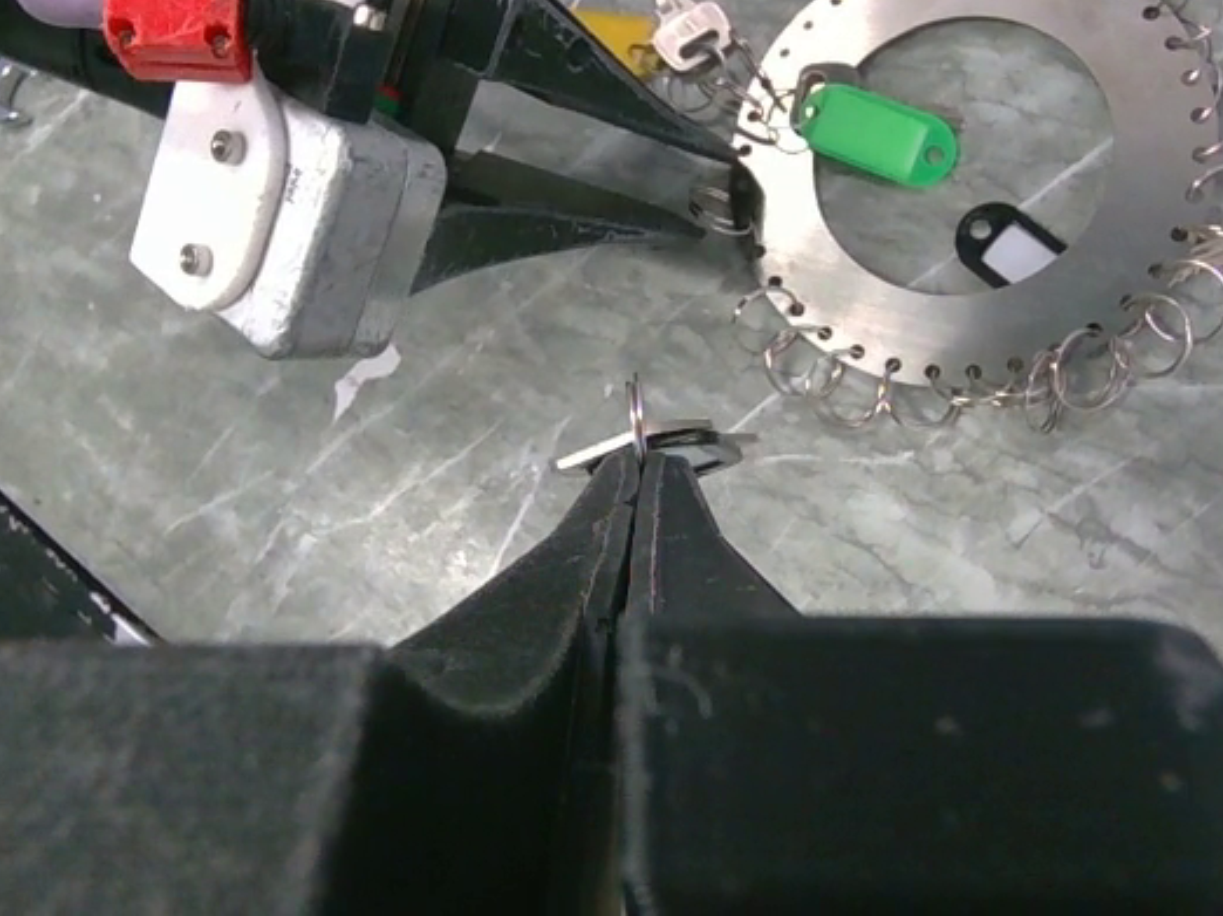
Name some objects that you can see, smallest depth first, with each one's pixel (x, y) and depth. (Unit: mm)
- black key tag: [999, 242], 297 mm
- green key tag: [893, 141], 306 mm

